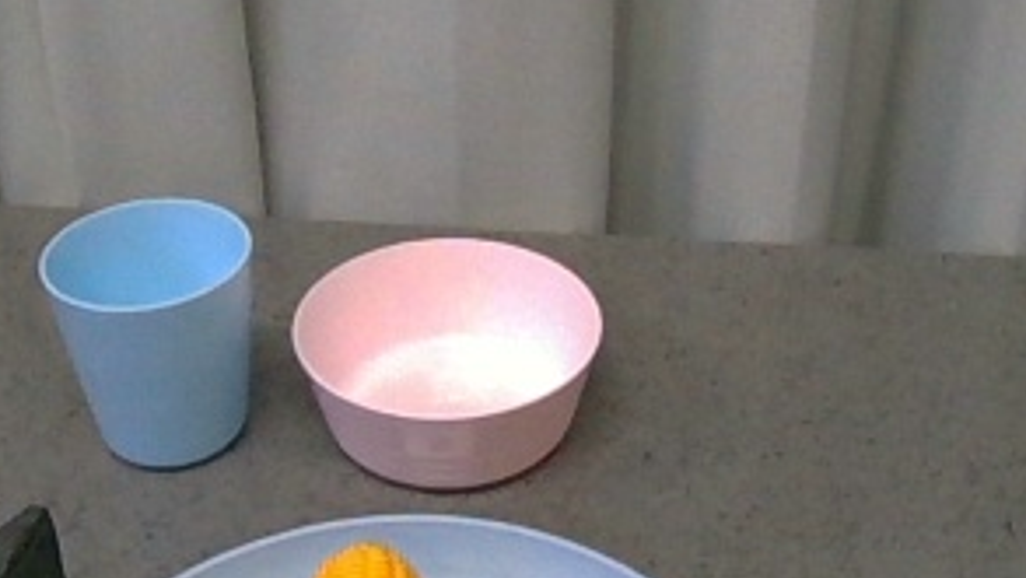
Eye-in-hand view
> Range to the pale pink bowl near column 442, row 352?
The pale pink bowl near column 442, row 352 sits about 0.587 metres away.
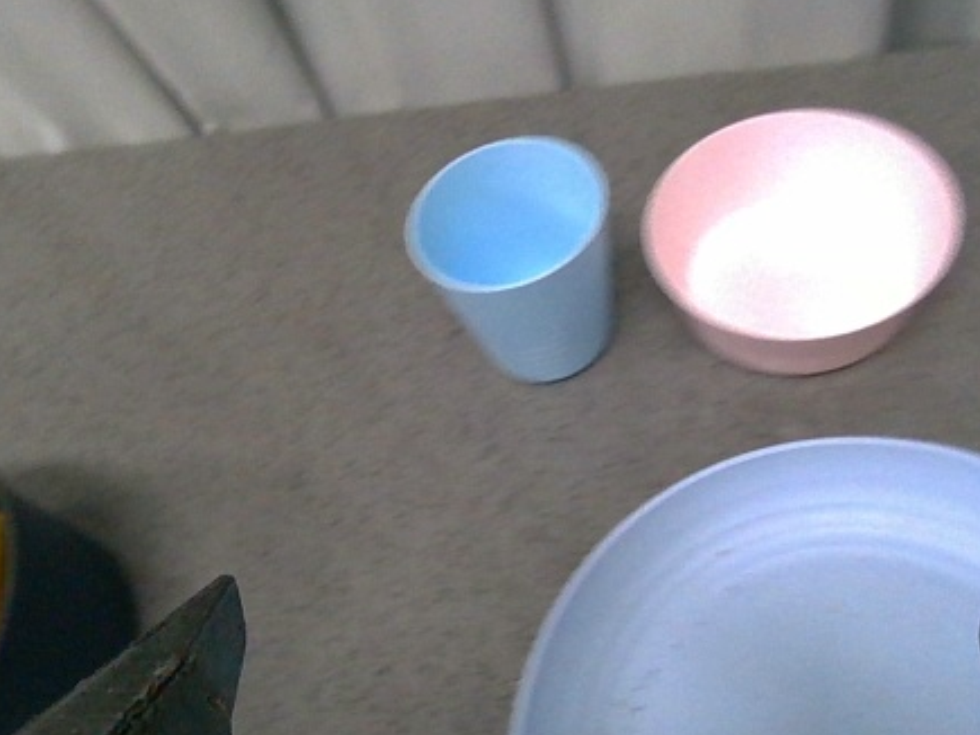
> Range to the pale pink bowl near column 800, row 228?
The pale pink bowl near column 800, row 228 sits about 0.399 metres away.
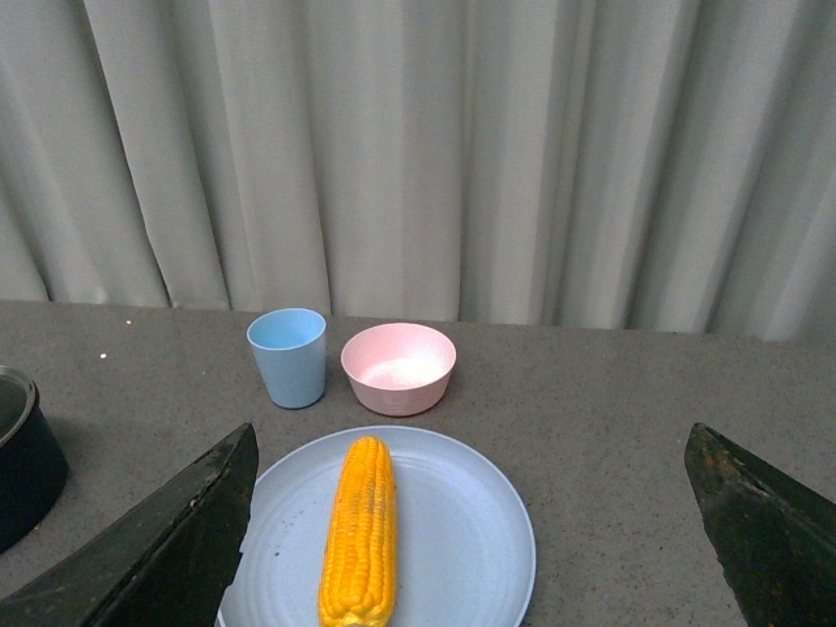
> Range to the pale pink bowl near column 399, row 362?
The pale pink bowl near column 399, row 362 sits about 0.590 metres away.
